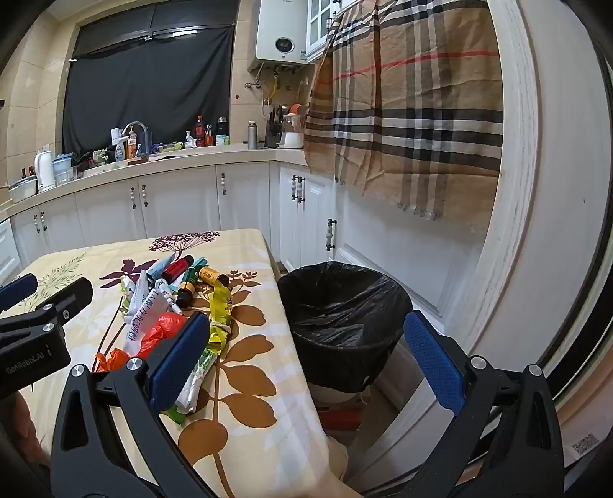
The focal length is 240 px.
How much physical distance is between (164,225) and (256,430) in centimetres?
124.4

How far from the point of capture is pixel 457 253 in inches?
15.58

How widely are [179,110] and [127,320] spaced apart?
5.762ft

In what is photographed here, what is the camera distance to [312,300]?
552 millimetres

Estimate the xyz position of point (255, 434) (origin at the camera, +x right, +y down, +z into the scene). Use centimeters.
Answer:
(-4.2, 15.2, 14.3)

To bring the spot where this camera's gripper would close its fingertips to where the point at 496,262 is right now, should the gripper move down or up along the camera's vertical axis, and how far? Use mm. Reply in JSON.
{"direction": "up", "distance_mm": 24}

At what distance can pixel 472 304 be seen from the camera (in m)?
0.174

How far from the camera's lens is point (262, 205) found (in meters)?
1.323

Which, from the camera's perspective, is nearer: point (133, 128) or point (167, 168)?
point (167, 168)

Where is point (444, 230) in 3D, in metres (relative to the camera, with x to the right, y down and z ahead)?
(0.276, -0.032, 0.419)

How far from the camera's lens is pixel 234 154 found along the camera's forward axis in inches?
44.15

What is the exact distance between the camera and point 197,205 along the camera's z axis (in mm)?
1159

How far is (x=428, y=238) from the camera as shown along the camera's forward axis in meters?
0.461

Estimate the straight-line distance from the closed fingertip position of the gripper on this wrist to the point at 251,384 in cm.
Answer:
12.4

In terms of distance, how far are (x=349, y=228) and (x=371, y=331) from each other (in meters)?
0.363

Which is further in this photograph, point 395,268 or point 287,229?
point 287,229

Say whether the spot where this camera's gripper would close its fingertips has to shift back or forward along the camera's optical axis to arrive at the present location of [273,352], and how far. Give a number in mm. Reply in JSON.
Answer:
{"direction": "forward", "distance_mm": 101}

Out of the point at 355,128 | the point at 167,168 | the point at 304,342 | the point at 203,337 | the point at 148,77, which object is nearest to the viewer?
the point at 203,337

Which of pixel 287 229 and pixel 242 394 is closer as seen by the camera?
pixel 242 394

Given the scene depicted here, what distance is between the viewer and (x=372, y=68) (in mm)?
406

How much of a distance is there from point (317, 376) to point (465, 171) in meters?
0.446

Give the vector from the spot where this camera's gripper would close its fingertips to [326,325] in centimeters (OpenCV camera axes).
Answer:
(4.1, 13.8, 37.9)

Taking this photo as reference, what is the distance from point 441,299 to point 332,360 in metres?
0.280

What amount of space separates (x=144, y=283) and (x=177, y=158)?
0.967 metres

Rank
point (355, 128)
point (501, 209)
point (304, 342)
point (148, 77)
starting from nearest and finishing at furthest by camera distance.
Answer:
point (501, 209) < point (304, 342) < point (355, 128) < point (148, 77)

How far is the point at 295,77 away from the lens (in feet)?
4.915

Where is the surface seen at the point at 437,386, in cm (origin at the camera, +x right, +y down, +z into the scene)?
(5.1, 5.5, 7.1)
